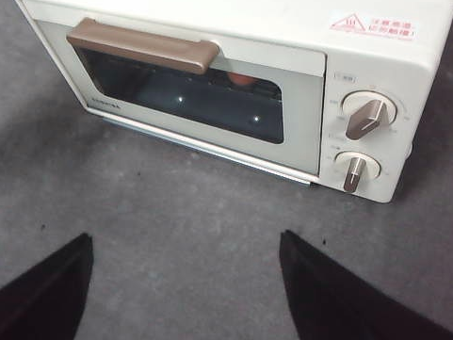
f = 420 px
(1) Should the operator aim the camera further right or left to push the beige handle out of the frame sooner?
Solution: right
(2) Which side of the image, left or right, is nearer to the beige handle?
Solution: left
(3) Which direction of camera yaw, left or right, would take the red warning triangle sign farther from the middle of the image?
Solution: left
(4) Splitting the image down the middle, would the left piece hold more or less of the red warning triangle sign than the right piece?
Solution: less
